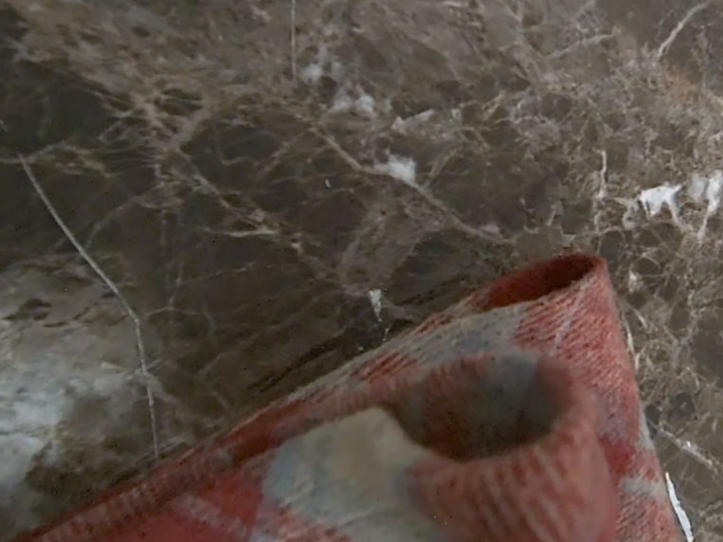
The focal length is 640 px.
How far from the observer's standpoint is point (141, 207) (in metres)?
0.157

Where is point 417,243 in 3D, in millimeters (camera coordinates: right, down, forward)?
(16, -7, 177)

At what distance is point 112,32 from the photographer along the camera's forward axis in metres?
0.153

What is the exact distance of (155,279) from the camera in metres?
0.158

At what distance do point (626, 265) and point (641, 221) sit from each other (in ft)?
0.051

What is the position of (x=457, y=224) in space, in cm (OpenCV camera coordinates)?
(2.8, -1.3, 18.0)

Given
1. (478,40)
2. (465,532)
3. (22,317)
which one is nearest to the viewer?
(465,532)

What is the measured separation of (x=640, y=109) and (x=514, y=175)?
0.057 metres

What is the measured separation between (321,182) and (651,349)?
0.122 metres

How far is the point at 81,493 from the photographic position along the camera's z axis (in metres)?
0.156

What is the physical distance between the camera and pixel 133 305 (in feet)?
0.515

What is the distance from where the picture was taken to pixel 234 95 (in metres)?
0.161

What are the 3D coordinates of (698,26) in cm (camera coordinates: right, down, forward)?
(12.5, -8.5, 20.9)

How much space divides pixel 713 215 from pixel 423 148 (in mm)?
118

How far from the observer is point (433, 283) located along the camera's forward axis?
0.179 meters

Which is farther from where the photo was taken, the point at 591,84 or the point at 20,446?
the point at 591,84

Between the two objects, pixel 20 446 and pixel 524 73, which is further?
pixel 524 73

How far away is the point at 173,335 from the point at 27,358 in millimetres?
26

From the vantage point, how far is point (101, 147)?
154 mm

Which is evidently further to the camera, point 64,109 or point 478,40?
point 478,40

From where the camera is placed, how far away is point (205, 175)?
160 millimetres

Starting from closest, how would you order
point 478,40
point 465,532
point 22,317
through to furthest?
point 465,532
point 22,317
point 478,40

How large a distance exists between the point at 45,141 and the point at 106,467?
6.5 cm
